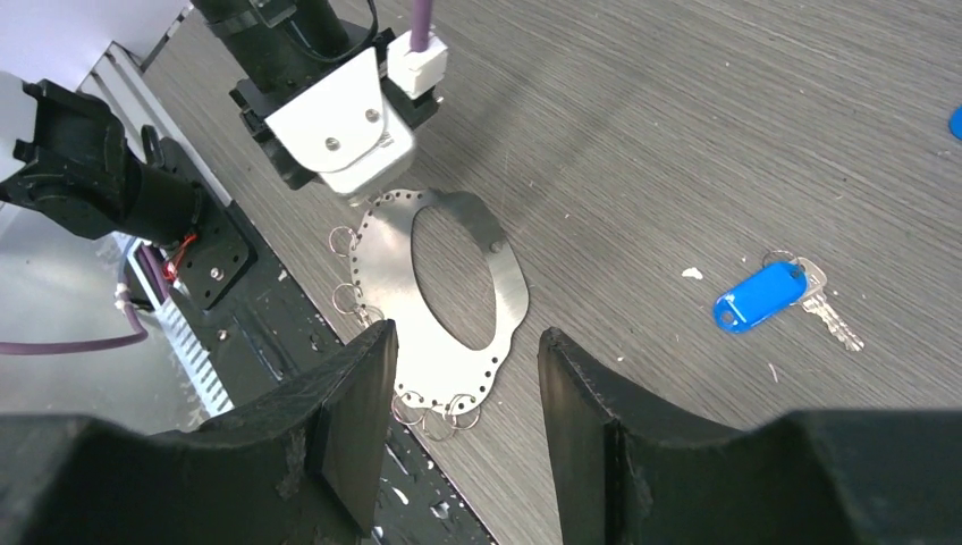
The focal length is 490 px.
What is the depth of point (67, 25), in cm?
55.6
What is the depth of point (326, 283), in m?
0.380
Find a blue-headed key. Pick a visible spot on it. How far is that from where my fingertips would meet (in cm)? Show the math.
Where the fingertips would meet: at (465, 338), depth: about 14.9 cm
Blue-headed key: at (762, 295), depth: about 25.5 cm
Ahead = object depth - fingertip depth = 25.5 - 14.9 = 10.6 cm
Right of the fingertips: about 15.4 cm
Down from the fingertips: about -0.9 cm
Distance = sqrt(ahead^2 + right^2 + down^2) = sqrt(10.6^2 + 15.4^2 + (-0.9)^2) = 18.7 cm
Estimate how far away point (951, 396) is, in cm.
22.2
